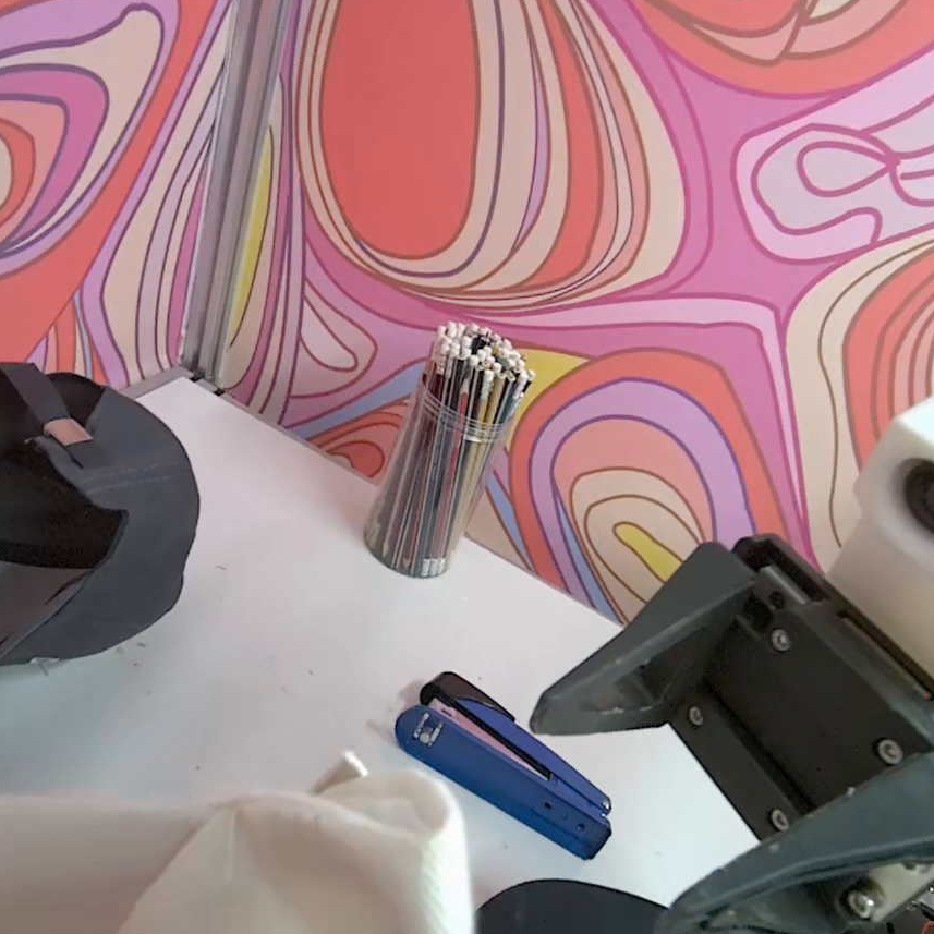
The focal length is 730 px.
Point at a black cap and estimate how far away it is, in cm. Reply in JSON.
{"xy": [22, 559], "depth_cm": 48.3}
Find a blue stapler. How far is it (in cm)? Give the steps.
Location: (458, 731)
Edge pixels: (418, 705), (609, 822)
Apparent size = √((609 − 418)² + (822 − 705)²) = 224 px
Physical size ≈ 14.3 cm
Distance from the camera = focal length × physical size ÷ apparent size = 730 × 14.3 ÷ 224 = 46.6 cm
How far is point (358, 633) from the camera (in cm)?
56.6
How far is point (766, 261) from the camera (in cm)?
59.4
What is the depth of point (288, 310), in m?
0.76
